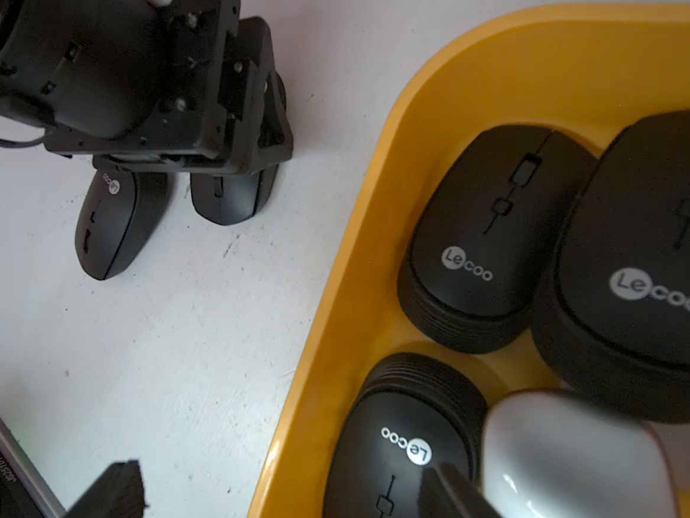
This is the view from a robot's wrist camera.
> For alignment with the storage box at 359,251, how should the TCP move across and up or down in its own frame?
2.7 centimetres right, 1.8 centimetres up
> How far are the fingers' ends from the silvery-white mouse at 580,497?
11.0 centimetres
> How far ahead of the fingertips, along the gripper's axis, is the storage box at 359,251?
8.5 centimetres
